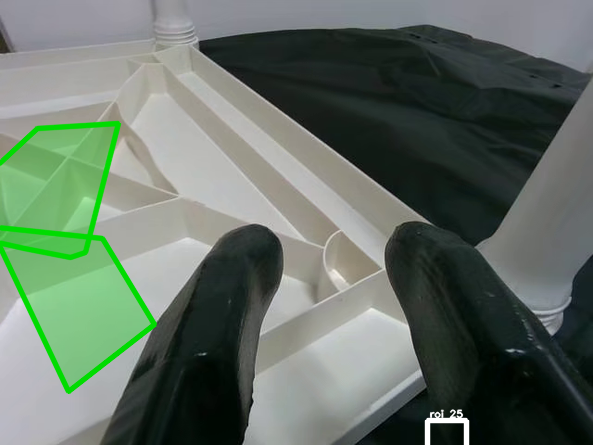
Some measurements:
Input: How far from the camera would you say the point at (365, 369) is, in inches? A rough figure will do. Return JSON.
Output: {"result_in": 7}
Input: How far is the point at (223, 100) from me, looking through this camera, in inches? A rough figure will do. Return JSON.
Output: {"result_in": 15}
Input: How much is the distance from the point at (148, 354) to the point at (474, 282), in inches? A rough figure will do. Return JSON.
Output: {"result_in": 2}
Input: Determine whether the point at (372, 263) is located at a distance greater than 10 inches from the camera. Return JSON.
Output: {"result": false}
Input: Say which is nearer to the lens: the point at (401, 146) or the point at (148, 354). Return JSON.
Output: {"result": "point at (148, 354)"}
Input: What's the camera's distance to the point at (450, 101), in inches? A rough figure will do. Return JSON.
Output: {"result_in": 17}
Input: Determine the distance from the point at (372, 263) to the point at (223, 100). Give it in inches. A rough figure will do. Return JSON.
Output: {"result_in": 10}
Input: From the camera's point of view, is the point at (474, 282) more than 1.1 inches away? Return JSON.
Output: {"result": true}
